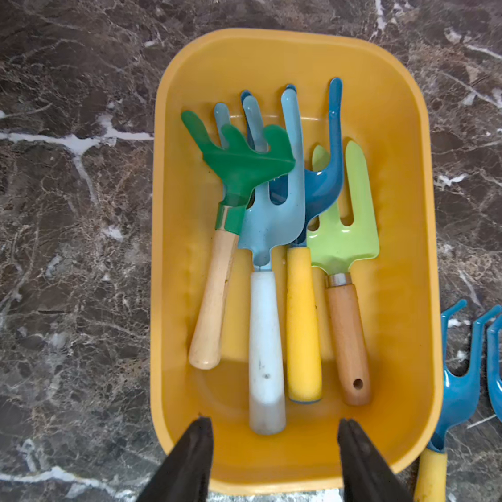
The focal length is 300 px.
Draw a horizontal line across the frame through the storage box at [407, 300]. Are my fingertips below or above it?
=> below
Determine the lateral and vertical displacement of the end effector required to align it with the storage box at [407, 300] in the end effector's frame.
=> 8.7 cm to the right; 2.1 cm down
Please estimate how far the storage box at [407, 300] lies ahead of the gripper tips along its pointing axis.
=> approximately 10.5 cm
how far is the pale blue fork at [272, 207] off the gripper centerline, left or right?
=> 0.3 cm to the left
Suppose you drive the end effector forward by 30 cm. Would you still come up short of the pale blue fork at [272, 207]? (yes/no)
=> no
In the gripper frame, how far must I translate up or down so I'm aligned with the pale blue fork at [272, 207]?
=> 2.5 cm up
